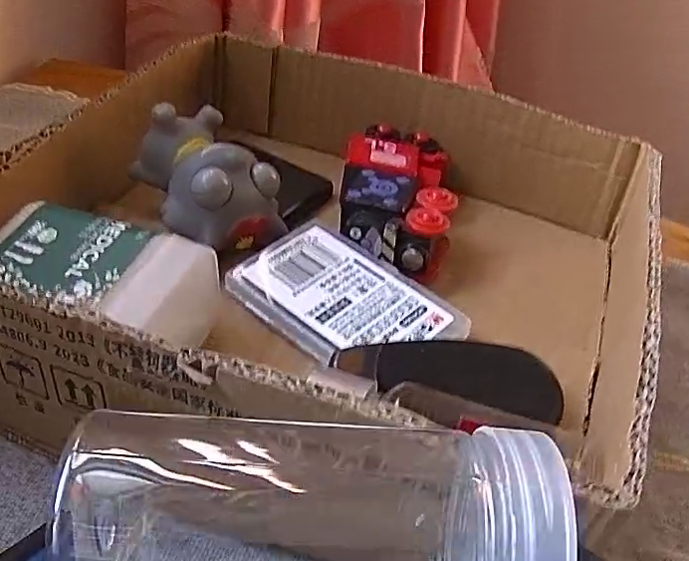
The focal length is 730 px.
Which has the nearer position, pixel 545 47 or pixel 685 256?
pixel 685 256

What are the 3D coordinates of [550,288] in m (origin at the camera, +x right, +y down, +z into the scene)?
(0.100, 0.003, 0.352)

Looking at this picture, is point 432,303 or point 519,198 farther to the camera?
point 519,198

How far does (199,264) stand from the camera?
10.32 inches

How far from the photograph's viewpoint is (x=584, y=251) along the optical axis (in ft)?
1.25

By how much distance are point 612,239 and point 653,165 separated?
6.2 centimetres

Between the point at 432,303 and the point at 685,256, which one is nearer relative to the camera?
the point at 432,303

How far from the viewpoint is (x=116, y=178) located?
35.6 centimetres

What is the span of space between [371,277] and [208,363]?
12.6 centimetres

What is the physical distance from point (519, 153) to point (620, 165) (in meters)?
0.06

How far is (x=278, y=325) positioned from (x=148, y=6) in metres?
0.41

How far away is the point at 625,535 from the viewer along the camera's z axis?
25.6 cm

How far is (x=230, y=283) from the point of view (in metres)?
0.30

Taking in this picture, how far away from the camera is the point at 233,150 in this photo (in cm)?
31.7

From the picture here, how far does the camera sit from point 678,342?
13.86 inches

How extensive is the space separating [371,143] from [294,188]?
4.8cm

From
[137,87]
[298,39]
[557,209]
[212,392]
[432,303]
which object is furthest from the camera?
[298,39]

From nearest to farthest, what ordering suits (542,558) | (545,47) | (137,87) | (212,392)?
(542,558) < (212,392) < (137,87) < (545,47)

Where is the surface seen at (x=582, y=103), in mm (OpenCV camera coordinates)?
(359, -271, 1057)

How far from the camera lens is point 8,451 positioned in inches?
9.92

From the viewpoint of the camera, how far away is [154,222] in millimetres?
347

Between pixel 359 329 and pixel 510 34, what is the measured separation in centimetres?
87.6

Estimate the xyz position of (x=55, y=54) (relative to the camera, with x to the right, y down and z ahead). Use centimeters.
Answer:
(-23.5, -19.1, 56.1)
